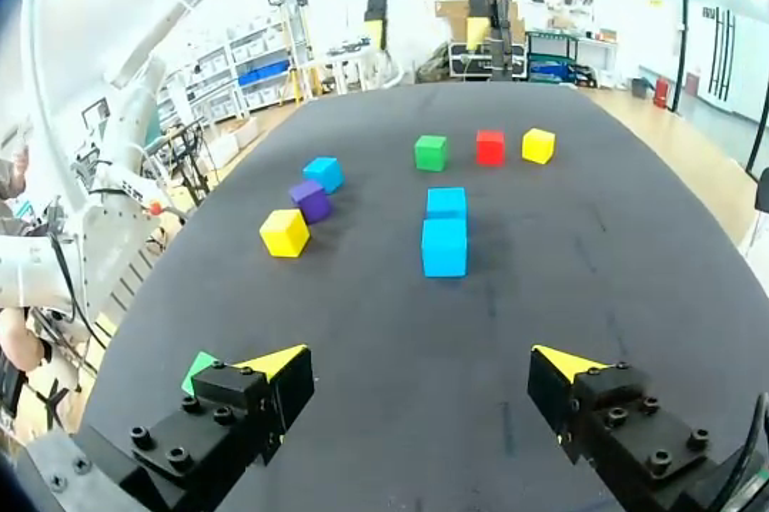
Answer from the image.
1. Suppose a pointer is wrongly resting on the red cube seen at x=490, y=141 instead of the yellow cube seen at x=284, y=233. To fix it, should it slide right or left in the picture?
left
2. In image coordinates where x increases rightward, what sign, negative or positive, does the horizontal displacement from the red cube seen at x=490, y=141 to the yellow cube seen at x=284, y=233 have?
negative
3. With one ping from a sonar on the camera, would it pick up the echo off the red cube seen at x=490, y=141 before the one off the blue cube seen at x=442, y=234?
no
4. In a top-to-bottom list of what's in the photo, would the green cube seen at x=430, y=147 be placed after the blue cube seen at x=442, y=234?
no
